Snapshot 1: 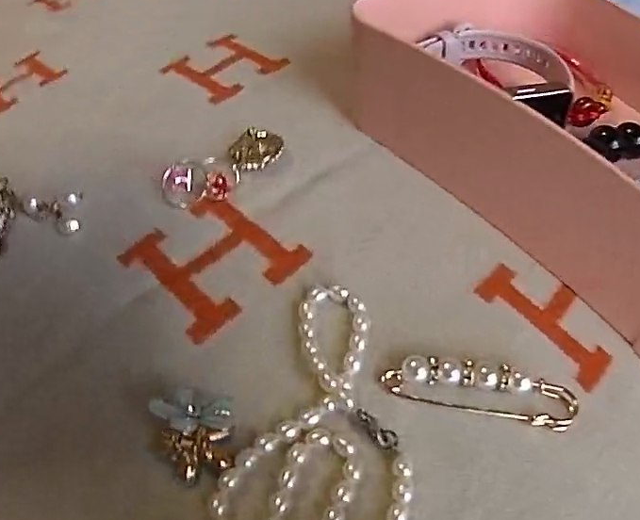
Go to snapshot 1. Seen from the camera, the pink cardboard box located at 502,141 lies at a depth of 0.165 meters.
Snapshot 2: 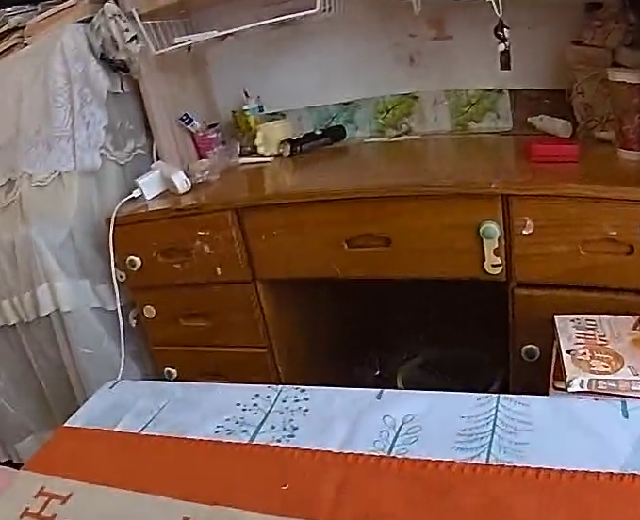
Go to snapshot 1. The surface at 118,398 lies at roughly 0.145 meters from the camera.
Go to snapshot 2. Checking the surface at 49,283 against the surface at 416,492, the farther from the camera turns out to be the surface at 49,283.
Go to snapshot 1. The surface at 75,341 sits 0.157 meters from the camera.
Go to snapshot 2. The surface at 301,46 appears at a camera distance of 1.484 meters.
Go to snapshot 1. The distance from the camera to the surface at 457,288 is 0.170 meters.
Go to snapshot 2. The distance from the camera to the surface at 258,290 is 1.171 meters.
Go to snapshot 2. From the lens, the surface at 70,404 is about 1.399 meters away.
